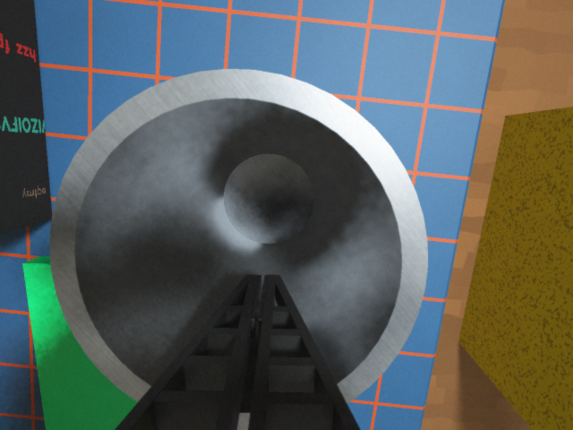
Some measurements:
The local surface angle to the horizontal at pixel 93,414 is 0°.
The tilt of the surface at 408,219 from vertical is 90°.
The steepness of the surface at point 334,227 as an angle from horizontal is 82°.
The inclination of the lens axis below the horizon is 79°.
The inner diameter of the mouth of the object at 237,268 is 65 millimeters.
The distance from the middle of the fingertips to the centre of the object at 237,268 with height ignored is 17 millimeters.
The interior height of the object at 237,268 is 93 millimeters.
